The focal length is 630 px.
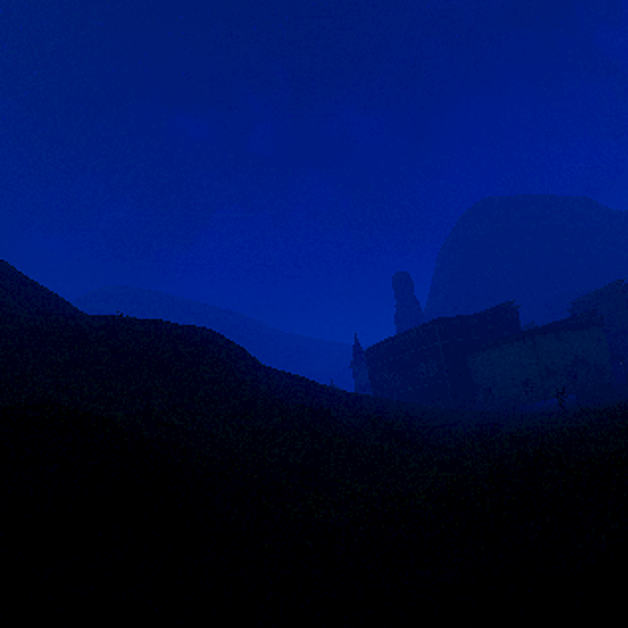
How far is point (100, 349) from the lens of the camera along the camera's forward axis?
3121 cm

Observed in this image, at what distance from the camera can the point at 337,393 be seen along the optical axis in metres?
48.5

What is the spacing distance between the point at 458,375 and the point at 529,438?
40.0 meters

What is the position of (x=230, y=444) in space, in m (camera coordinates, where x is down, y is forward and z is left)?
(4.19, 20.52, 2.53)

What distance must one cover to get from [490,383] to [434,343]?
25.2 ft

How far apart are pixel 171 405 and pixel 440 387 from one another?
43972mm

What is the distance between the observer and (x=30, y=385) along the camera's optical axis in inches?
1042

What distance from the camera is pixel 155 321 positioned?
3706cm

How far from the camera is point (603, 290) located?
74.4 metres

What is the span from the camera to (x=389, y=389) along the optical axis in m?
75.5

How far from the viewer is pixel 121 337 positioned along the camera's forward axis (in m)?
33.2

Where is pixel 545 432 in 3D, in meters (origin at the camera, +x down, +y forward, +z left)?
(5.68, 28.62, -11.08)

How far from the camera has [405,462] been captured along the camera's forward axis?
2364cm

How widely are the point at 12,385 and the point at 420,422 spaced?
24411 mm

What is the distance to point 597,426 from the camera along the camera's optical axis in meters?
25.7

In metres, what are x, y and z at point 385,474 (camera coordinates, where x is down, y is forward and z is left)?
(5.49, 21.10, -2.45)
